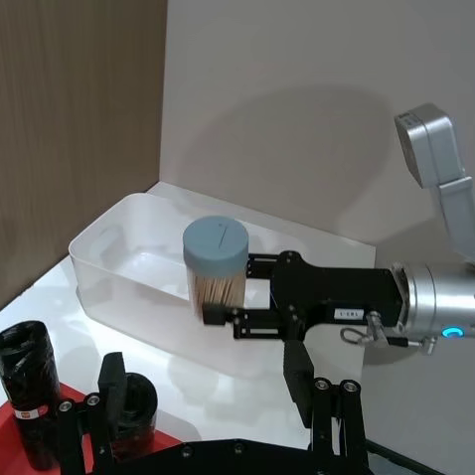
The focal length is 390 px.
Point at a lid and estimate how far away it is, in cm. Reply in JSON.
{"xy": [214, 240], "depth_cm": 28.8}
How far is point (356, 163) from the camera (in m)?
0.727
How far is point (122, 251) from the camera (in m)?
0.659
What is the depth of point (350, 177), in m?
0.744
